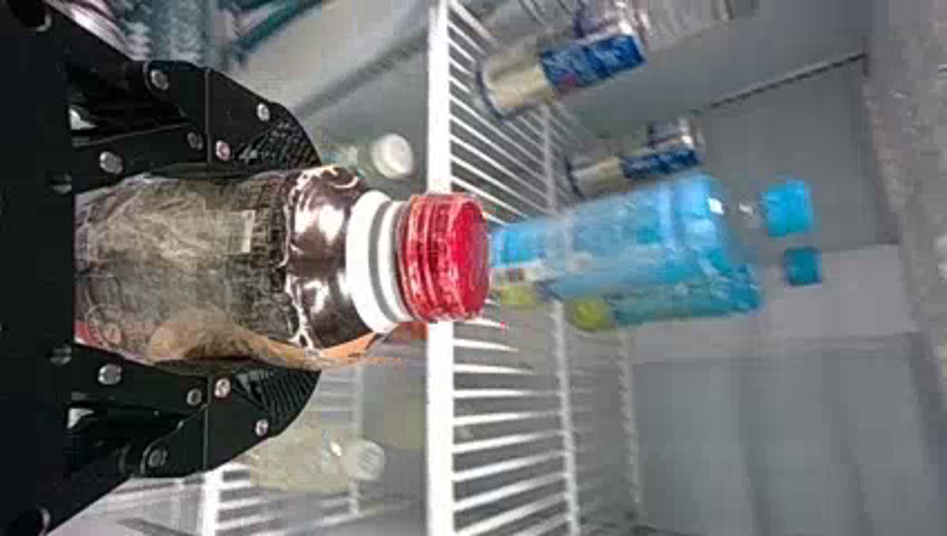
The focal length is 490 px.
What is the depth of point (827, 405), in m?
0.47
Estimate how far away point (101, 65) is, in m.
0.10
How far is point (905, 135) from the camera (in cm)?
37.9
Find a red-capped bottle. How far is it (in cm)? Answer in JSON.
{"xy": [271, 266], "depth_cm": 12.7}
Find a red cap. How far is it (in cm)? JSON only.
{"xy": [443, 231], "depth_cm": 13.5}
